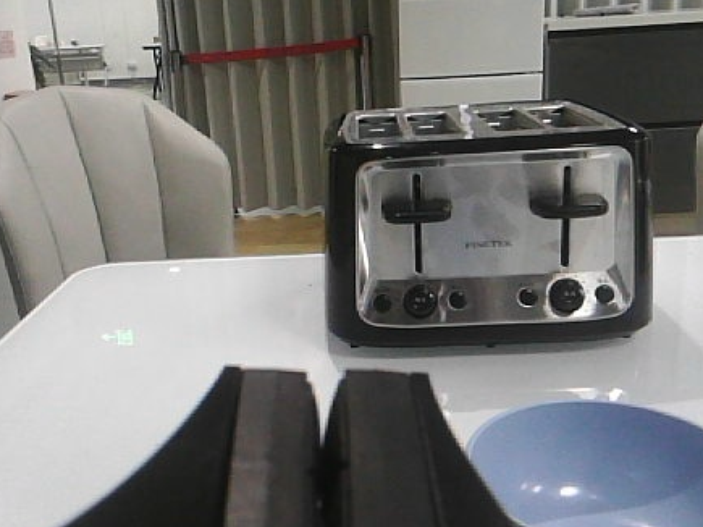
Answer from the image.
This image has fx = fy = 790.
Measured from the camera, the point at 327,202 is 25 in away.
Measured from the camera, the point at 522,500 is 17 in away.
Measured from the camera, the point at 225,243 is 63 in away.
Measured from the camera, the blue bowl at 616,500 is 17 in away.
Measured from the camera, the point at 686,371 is 24 in away.
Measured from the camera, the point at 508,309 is 25 in away.
